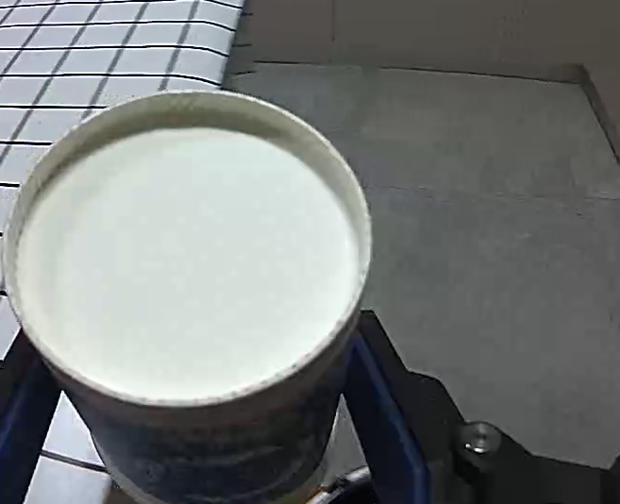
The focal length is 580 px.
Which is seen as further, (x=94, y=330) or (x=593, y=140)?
(x=593, y=140)

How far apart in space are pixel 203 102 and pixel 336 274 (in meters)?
0.037

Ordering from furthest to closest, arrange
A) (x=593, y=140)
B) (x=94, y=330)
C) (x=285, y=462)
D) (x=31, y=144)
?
(x=593, y=140)
(x=31, y=144)
(x=285, y=462)
(x=94, y=330)

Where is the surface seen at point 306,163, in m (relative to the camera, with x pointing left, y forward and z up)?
(0.000, 0.089, 0.014)

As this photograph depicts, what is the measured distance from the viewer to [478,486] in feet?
0.243

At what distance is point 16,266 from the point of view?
0.075m

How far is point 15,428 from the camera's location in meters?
0.078

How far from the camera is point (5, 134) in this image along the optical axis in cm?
34.4

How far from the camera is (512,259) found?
1.381 meters

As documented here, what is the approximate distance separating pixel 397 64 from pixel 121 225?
1867 millimetres

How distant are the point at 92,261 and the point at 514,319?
131.1cm

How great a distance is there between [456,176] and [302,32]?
66.9 cm

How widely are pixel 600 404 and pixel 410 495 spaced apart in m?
1.280

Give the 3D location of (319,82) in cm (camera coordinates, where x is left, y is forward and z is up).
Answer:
(-3.8, 178.7, 53.2)

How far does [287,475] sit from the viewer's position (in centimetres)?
10.3

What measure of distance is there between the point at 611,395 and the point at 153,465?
131.1cm

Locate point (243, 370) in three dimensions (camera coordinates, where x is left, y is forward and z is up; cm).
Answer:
(0.8, 7.1, -1.5)

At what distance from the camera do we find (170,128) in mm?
91

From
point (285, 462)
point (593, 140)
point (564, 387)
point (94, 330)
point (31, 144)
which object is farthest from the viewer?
point (593, 140)

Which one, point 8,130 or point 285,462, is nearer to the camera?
point 285,462

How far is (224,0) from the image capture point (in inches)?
18.04

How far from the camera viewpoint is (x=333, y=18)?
1691 millimetres
